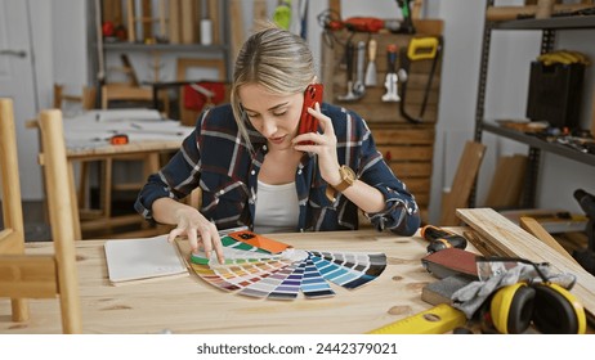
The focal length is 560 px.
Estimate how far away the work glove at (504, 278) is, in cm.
80.4
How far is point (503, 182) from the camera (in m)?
2.967
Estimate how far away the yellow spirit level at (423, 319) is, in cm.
79.2
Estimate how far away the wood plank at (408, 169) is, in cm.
313.3
